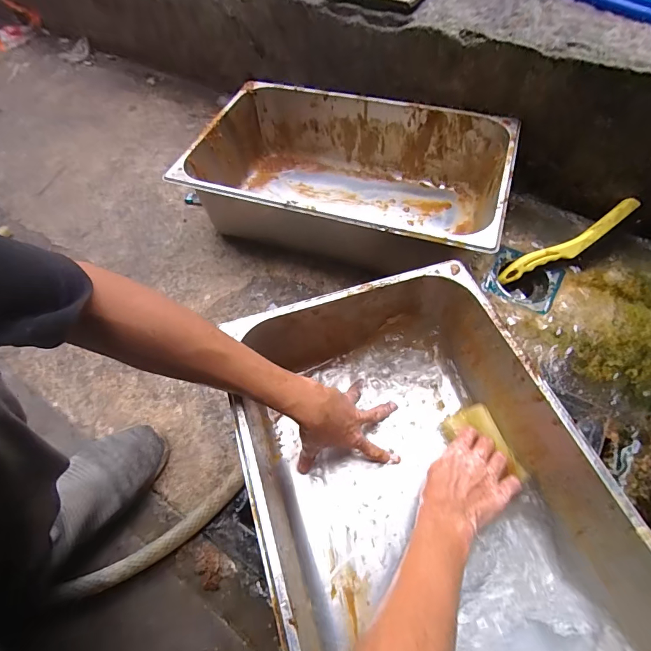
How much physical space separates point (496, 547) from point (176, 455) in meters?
0.421

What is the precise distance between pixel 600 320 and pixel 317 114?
617 mm

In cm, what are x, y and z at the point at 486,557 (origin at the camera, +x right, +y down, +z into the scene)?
(18.4, 26.4, 43.1)

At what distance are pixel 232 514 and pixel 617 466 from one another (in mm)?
496

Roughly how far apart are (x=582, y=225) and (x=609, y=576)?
0.549m

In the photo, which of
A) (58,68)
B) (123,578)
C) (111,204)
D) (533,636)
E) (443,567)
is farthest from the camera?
(58,68)

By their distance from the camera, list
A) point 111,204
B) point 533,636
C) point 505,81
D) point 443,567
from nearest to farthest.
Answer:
point 443,567
point 533,636
point 505,81
point 111,204

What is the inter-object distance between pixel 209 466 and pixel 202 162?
1.673 ft

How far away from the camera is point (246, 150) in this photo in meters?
0.773

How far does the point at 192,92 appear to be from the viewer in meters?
0.969

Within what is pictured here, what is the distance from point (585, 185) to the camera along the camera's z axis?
64.4 cm

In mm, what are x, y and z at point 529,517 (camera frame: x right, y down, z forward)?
(239, 226, 444)

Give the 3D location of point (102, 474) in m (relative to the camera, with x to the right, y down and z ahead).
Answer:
(-0.277, 0.185, 0.471)

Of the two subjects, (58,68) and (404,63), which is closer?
(404,63)

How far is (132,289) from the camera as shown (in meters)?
0.299

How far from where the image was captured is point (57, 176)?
2.702 ft

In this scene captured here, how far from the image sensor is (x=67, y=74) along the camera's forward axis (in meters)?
1.047

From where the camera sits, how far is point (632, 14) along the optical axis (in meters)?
0.561

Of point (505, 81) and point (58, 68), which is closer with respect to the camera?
point (505, 81)

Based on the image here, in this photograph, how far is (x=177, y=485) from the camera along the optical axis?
50.3 cm

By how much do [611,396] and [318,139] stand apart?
68.4cm

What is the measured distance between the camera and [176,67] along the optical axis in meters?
1.008

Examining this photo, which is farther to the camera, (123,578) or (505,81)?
(505,81)
